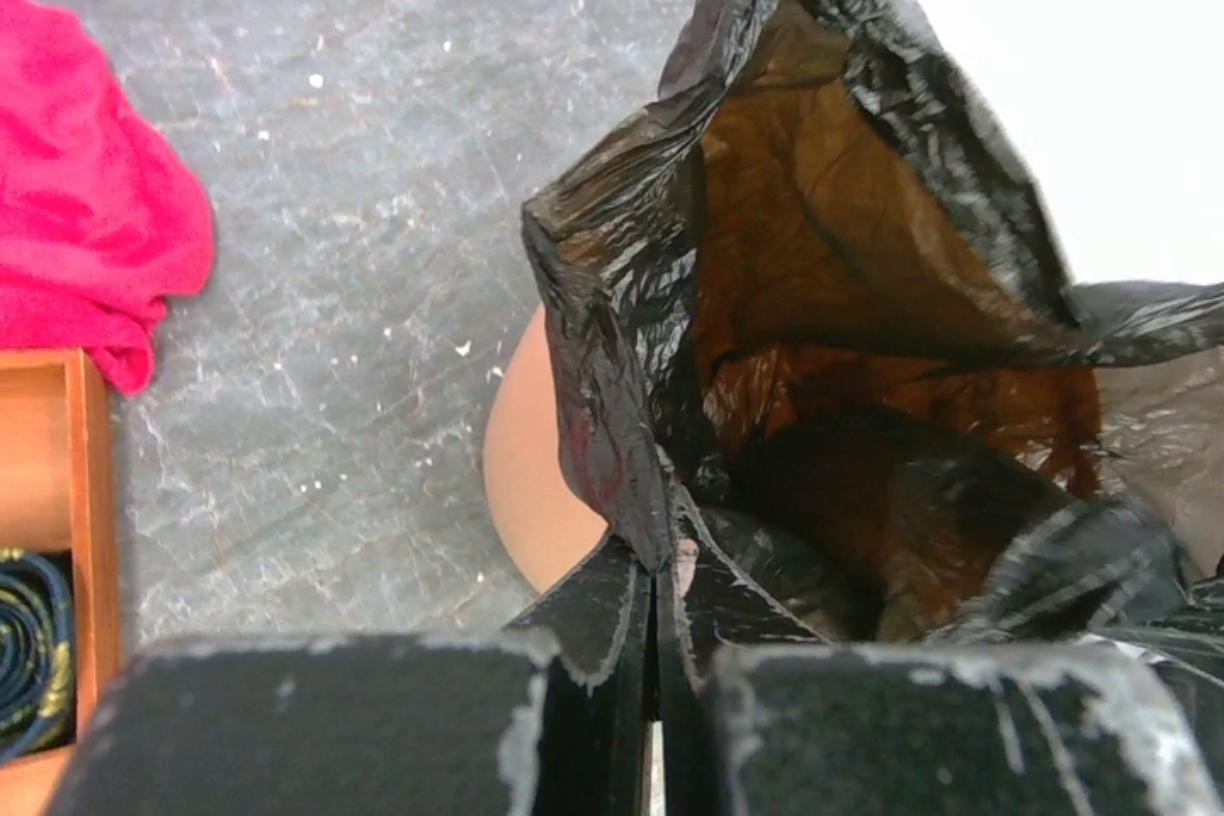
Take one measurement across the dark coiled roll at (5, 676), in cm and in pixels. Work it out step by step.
Physical span ≈ 8.0 cm
Edge pixels: (5, 548), (5, 762)
Span in the image = 762 - 548 = 214 px
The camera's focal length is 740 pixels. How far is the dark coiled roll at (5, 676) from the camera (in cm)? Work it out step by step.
Distance = focal length × physical span / span in the image = 740 × 8.0 / 214 = 27.7 cm
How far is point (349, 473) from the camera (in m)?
0.411
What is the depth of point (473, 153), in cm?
50.4
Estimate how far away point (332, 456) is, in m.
0.409
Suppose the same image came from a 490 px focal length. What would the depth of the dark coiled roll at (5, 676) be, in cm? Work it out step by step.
Distance = focal length × physical span / span in the image = 490 × 8.0 / 214 = 18.3 cm
